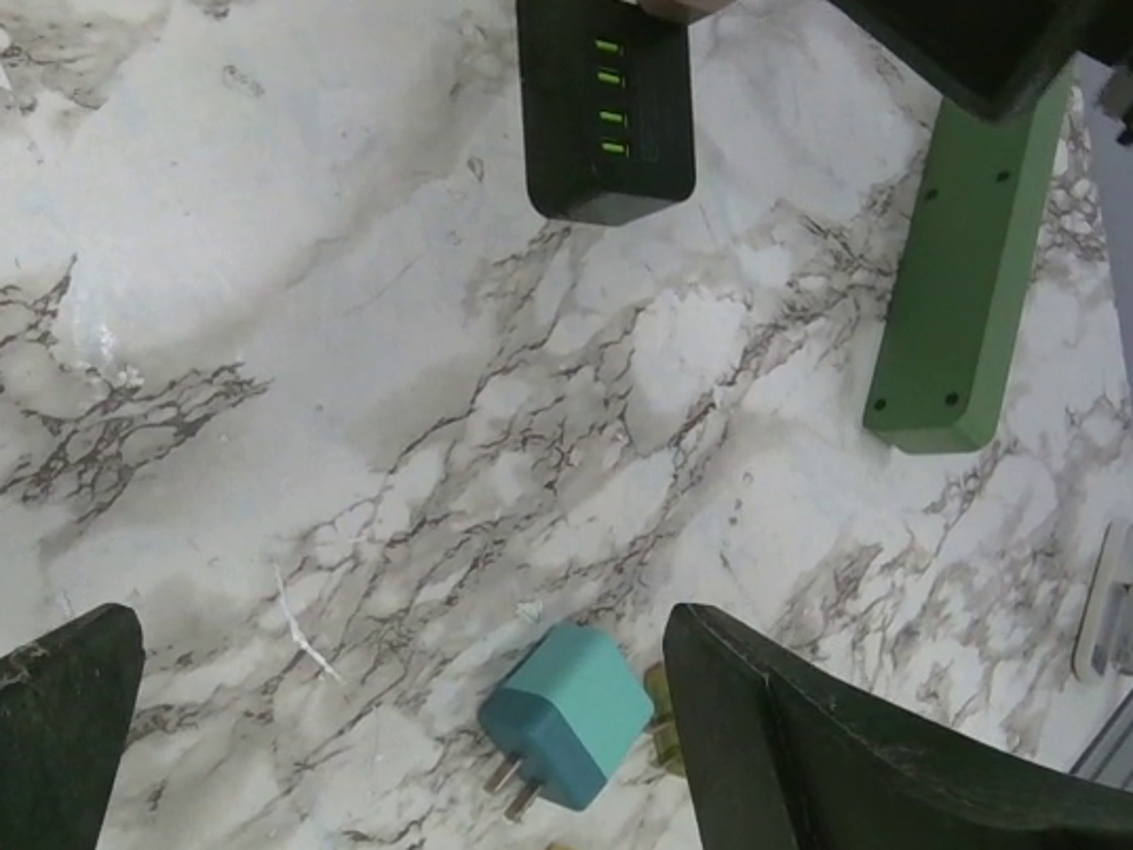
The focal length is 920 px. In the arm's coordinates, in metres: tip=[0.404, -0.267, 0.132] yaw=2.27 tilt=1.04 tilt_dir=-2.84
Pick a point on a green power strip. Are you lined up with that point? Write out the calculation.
Green power strip: at (986, 182)
Going straight down, the gripper lands at: (186, 599)
Offset right in the picture: about 0.348 m
Offset up in the picture: about 0.181 m
Picture right, in the arm's axes = (cos(yaw), sin(yaw)) = (cos(2.27), sin(2.27)) = (-0.644, 0.765)
Picture up, in the arm's axes = (-sin(yaw), cos(yaw)) = (-0.765, -0.644)
Move = offset right * picture right + offset up * picture up = 0.348 * (-0.644, 0.765) + 0.181 * (-0.765, -0.644) = (-0.363, 0.150) m
Goal = tip + move = (0.404, -0.267) + (-0.363, 0.150) = (0.041, -0.117) m
Distance to move = sqrt((-0.363)^2 + 0.150^2) = 0.393 m
Lined up (within 0.02 m)? 0.393 >= 0.02, so no
